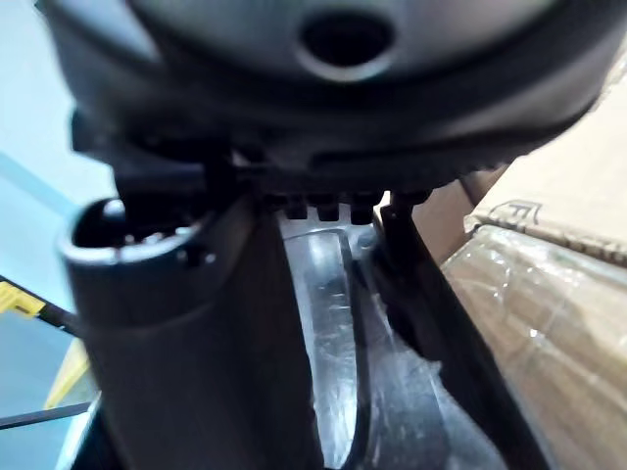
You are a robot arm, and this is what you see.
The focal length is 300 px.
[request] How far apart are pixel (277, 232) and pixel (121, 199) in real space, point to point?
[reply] Just about 3.2 centimeters.
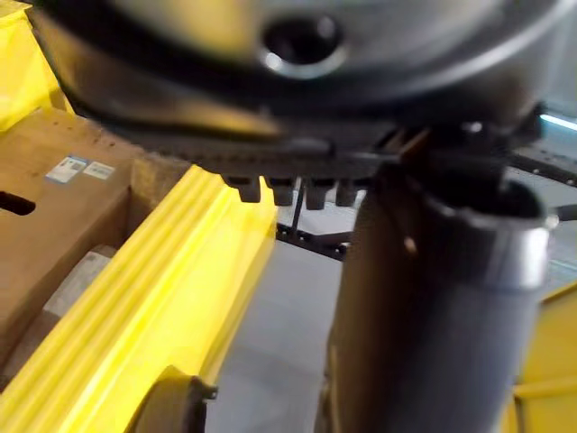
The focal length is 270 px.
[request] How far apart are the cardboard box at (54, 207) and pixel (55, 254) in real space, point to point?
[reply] Just about 8.5 centimeters.
